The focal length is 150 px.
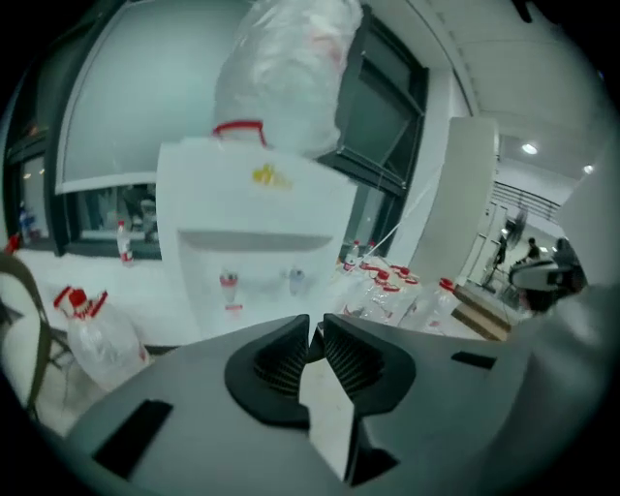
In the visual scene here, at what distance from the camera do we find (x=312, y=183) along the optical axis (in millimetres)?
214

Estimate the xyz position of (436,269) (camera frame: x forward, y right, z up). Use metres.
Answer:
(0.999, 1.027, -0.204)

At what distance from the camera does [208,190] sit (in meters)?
0.15

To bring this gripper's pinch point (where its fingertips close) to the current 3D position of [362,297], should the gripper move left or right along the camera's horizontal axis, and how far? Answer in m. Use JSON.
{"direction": "right", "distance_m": 0.262}

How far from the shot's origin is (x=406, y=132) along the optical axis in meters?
1.09

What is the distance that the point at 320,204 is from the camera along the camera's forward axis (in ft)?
0.76

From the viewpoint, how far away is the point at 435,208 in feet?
3.31

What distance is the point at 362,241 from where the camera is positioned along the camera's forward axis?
5.202 ft

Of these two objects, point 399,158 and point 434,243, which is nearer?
point 434,243

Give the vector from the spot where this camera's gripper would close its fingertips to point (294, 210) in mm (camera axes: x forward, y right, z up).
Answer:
(105, -36, 106)

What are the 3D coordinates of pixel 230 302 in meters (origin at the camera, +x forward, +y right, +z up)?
(0.256, -0.163, -0.114)

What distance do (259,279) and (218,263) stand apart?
82mm

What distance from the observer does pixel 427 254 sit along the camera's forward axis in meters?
1.07

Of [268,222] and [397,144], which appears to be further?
[397,144]

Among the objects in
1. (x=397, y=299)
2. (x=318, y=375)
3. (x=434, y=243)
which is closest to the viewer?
(x=318, y=375)

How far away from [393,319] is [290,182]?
105.5 cm

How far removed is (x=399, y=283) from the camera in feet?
2.45

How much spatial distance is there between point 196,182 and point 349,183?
23.5cm

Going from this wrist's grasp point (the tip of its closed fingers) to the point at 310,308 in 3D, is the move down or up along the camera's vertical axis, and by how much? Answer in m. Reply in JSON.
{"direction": "down", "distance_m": 0.103}

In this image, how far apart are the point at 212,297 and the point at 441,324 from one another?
4.103 feet

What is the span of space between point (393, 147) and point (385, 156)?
151 mm

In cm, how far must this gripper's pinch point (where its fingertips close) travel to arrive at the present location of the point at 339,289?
77.1

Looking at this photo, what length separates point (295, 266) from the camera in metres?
0.29

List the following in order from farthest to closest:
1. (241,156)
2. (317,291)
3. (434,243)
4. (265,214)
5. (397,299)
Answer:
(434,243) > (397,299) > (317,291) > (265,214) > (241,156)

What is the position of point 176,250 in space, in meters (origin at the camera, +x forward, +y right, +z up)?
(0.162, -0.190, -0.007)

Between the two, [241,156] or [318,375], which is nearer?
[241,156]

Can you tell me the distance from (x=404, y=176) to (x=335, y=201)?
136.8 centimetres
